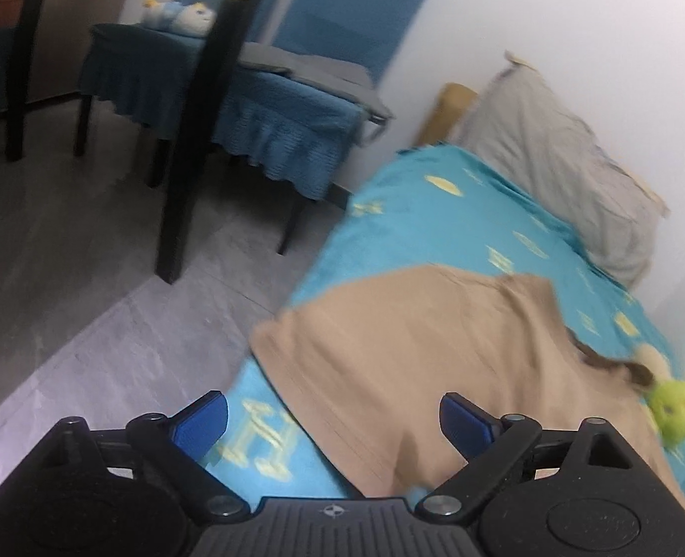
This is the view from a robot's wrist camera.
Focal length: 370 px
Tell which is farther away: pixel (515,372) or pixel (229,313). Pixel (229,313)
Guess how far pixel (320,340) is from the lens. 237 mm
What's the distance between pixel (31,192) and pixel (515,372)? 1113 mm
